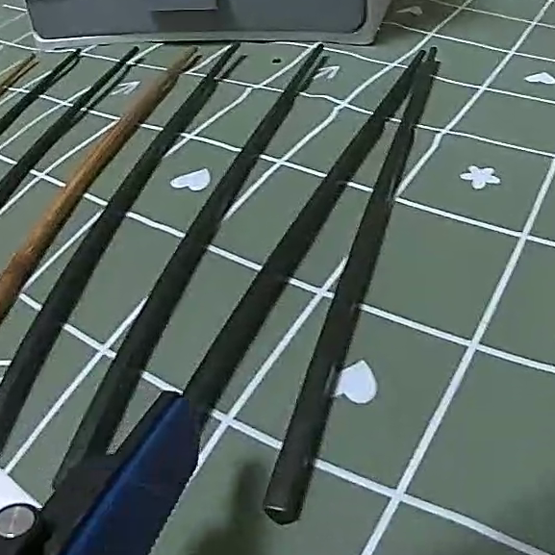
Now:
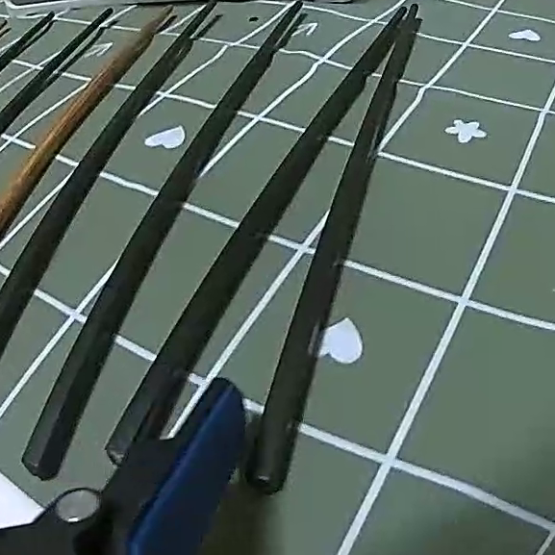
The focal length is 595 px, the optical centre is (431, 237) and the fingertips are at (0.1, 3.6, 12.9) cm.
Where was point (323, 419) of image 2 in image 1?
[337, 455]
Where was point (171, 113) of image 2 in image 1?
[197, 156]
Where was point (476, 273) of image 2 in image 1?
[487, 318]
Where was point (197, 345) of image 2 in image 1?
[221, 382]
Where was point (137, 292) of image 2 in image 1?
[163, 330]
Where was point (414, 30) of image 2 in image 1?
[432, 73]
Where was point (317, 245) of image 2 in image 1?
[336, 289]
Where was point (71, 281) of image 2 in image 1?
[100, 317]
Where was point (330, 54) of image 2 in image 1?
[351, 98]
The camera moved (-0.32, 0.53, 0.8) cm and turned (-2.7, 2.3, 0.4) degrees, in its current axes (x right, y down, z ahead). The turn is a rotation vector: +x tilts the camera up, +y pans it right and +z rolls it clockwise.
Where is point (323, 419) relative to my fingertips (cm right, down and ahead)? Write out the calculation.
In image 1: (337, 455)
Lens distortion: too large to triangulate
Estimated depth ≈ 12.8 cm
Right of the camera ≈ -2.4 cm
Down from the camera ≈ 4.1 cm
From the fingertips = (right, down, depth) - fingertips = (-2.4, 4.1, 12.8) - (0.1, 3.6, 12.9) = (-2.5, 0.5, -0.1) cm
Is that point where the fingertips would close? maybe
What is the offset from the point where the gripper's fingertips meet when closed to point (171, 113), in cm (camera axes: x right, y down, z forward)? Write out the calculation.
In image 1: (197, 156)
Lens distortion: too large to triangulate
Estimated depth ≈ 21.1 cm
Right of the camera ≈ -10.0 cm
Down from the camera ≈ -4.8 cm
From the fingertips = (right, down, depth) - fingertips = (-10.0, -4.8, 21.1) - (0.1, 3.6, 12.9) = (-10.1, -8.4, 8.2) cm
Is that point where the fingertips would close? no
